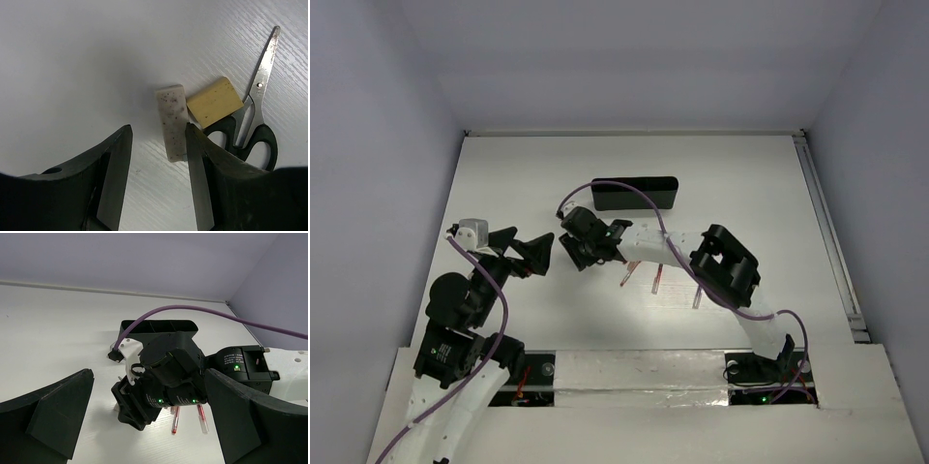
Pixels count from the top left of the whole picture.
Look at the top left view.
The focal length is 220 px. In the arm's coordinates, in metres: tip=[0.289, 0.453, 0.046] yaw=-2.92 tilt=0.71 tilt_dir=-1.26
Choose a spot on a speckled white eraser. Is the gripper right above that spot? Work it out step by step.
Speckled white eraser: at (172, 122)
Where the gripper would land: (159, 126)
Error right in the picture ≈ 0.010 m
Error up in the picture ≈ 0.003 m
Picture right, in the arm's axes = (cos(yaw), sin(yaw)) = (cos(-2.92), sin(-2.92)) = (-0.976, -0.220)
Picture up, in the arm's axes = (-sin(yaw), cos(yaw)) = (0.220, -0.976)
Move = error right × picture right + error up × picture up = 0.010 × (-0.976, -0.220) + 0.003 × (0.220, -0.976) = (-0.009, -0.005) m
Target = tip + move = (0.289, 0.453) + (-0.009, -0.005) = (0.280, 0.448) m
Distance to move = √((-0.009)² + (-0.005)²) = 0.010 m
Lined up (within 0.02 m)? 0.010 < 0.02, so yes
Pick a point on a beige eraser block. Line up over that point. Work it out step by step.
Beige eraser block: at (214, 101)
Where the gripper would land: (159, 126)
Error right in the picture ≈ 0.038 m
Error up in the picture ≈ 0.018 m
Picture right, in the arm's axes = (cos(yaw), sin(yaw)) = (cos(-2.92), sin(-2.92)) = (-0.976, -0.220)
Picture up, in the arm's axes = (-sin(yaw), cos(yaw)) = (0.220, -0.976)
Move = error right × picture right + error up × picture up = 0.038 × (-0.976, -0.220) + 0.018 × (0.220, -0.976) = (-0.033, -0.026) m
Target = tip + move = (0.289, 0.453) + (-0.033, -0.026) = (0.256, 0.427) m
Distance to move = √((-0.033)² + (-0.026)²) = 0.042 m
Lined up already (within 0.02 m)? 0.042 ≥ 0.02, so no
